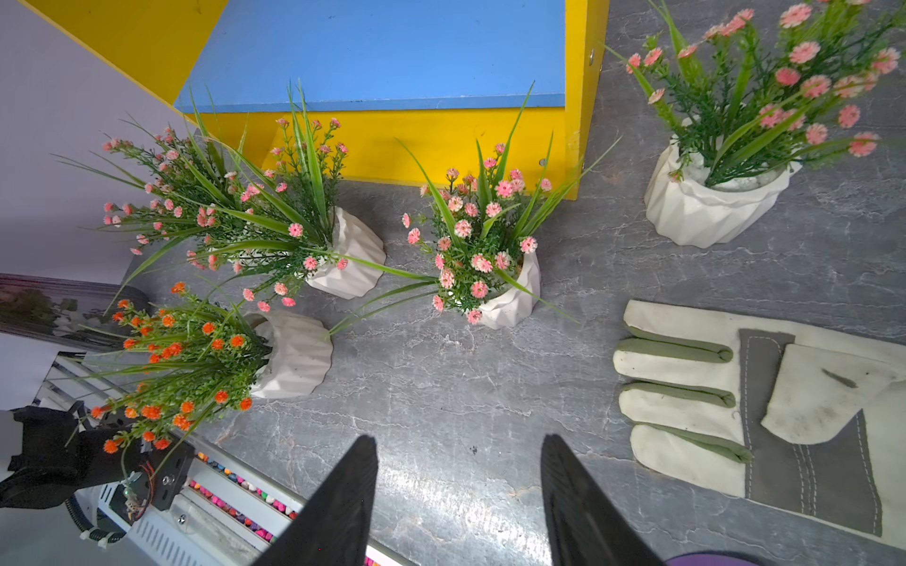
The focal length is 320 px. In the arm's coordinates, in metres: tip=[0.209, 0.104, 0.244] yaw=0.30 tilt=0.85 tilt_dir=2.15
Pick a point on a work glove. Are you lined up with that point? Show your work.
Work glove: pixel (784, 392)
Going straight down, the gripper lands at: (529, 416)
Error right in the image ≈ 0.195 m
Error up in the image ≈ 0.021 m
Image right, in the arm's axes = (cos(yaw), sin(yaw)) = (cos(0.30), sin(0.30)) = (0.955, 0.296)
Image up, in the arm's axes = (-sin(yaw), cos(yaw)) = (-0.296, 0.955)
Move = error right * image right + error up * image up = 0.195 * (0.955, 0.296) + 0.021 * (-0.296, 0.955) = (0.180, 0.078) m
New position = tip + move = (0.209, 0.104) + (0.180, 0.078) = (0.389, 0.182) m
Length of the move = sqrt(0.180^2 + 0.078^2) = 0.196 m
Lined up (within 0.02 m)? 0.196 >= 0.02, so no
